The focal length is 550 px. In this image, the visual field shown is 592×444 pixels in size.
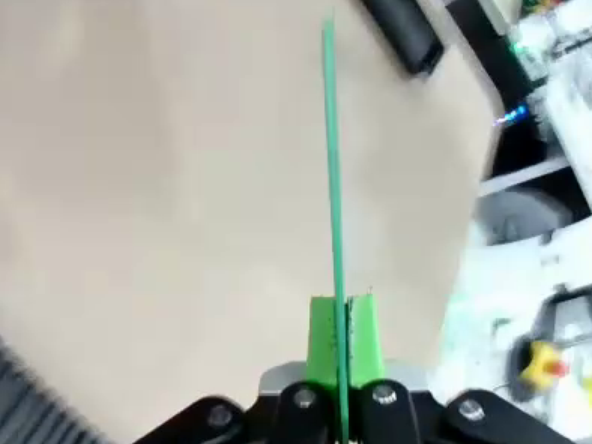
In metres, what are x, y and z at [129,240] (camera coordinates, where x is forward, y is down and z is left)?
(0.346, 0.013, 0.109)

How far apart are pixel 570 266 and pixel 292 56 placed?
60.9 centimetres

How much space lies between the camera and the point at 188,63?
16.74 inches

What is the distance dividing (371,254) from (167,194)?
23.5cm

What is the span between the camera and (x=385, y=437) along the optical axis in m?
0.10

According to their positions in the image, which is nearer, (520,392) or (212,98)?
(212,98)

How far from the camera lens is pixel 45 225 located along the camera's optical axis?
30.4cm

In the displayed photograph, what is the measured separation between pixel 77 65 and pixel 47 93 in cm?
3.5

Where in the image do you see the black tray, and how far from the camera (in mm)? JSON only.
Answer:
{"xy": [394, 12], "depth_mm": 707}

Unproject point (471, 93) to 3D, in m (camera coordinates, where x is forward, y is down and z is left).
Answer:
(0.861, -0.214, -0.292)

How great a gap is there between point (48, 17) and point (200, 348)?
253mm

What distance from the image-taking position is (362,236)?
0.53m

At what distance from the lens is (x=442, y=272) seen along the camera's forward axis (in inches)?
24.83

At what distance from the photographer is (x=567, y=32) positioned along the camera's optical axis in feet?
5.47

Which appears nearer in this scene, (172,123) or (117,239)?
(117,239)

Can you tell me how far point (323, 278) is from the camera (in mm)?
475

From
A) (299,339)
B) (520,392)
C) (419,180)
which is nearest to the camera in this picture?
(299,339)

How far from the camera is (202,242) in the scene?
0.39 meters

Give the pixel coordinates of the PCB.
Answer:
(334, 189)
